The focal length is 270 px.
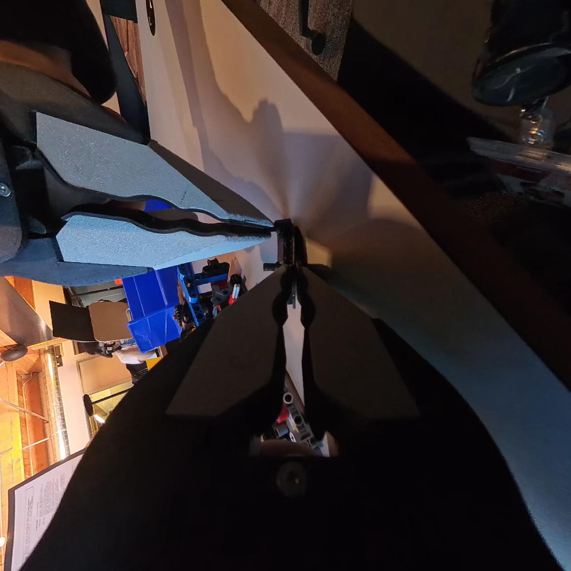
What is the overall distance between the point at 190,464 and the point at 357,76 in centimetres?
31.2

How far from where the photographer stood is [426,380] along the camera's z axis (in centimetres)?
7.1

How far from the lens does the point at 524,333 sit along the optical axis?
67 mm

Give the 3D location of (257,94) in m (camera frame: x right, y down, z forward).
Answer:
(-0.015, -0.106, 0.153)

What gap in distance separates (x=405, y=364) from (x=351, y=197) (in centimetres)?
6.8

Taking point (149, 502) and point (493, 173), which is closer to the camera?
point (149, 502)

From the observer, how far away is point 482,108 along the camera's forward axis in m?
0.163

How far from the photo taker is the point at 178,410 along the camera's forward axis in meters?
0.066

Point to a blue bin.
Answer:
[150,306]

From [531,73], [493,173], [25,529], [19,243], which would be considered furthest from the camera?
[25,529]

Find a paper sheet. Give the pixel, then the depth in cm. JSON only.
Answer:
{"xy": [37, 512], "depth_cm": 53.1}

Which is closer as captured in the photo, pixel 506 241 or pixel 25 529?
pixel 506 241

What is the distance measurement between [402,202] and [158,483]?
10.0 centimetres

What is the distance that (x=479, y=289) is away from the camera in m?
0.073

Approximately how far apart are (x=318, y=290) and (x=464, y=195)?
184mm

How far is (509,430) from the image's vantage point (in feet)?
0.231

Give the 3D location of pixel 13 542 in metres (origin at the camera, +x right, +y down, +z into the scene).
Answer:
(-0.540, 0.514, 0.533)

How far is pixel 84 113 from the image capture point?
0.108 metres

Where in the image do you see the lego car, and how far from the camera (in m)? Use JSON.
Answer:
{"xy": [212, 293], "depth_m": 0.236}

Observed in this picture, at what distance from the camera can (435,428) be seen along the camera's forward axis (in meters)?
0.060
